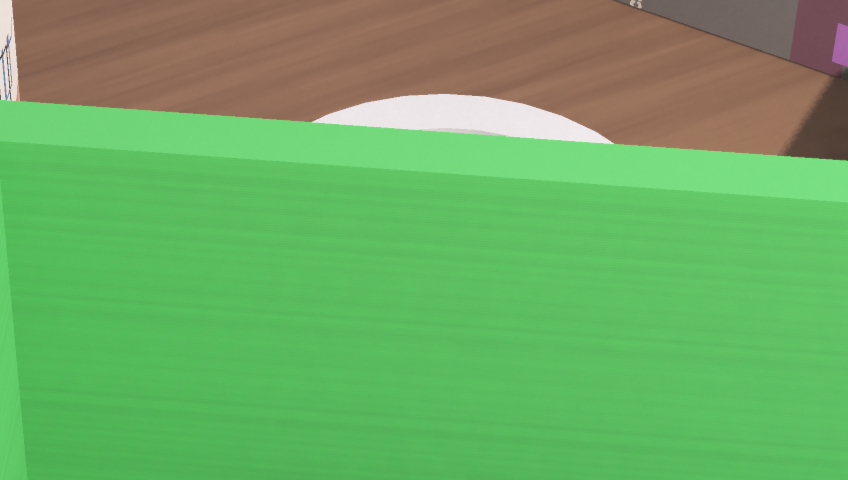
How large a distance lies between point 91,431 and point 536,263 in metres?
0.090

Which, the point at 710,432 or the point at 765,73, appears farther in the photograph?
the point at 765,73

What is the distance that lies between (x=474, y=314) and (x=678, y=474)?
2.05 inches

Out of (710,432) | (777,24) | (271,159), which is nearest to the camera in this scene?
(271,159)

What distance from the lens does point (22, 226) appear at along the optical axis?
0.514 m

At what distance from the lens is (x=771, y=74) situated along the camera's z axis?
0.698 meters

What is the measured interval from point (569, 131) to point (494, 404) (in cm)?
12.3

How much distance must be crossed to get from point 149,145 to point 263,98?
0.613 ft

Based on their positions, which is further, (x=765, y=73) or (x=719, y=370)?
(x=765, y=73)

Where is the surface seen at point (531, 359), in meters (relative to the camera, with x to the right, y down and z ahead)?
(0.018, 0.020, 0.527)

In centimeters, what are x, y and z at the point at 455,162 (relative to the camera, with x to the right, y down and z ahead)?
(0.5, -1.2, 50.0)

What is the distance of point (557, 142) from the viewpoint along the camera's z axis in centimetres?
50.4

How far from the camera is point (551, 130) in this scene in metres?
0.647

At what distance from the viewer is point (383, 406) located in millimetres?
539

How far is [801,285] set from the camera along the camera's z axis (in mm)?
510

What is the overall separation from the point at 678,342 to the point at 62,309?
104 mm

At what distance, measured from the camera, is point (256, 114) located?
68.3 centimetres

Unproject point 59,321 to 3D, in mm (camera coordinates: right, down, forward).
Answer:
(-62, 14, 529)

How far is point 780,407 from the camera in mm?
531

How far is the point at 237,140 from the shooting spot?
502mm

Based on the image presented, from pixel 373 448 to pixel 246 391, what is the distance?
25 millimetres

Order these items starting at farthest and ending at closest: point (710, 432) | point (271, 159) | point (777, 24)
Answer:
point (777, 24), point (710, 432), point (271, 159)

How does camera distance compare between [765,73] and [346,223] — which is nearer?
[346,223]
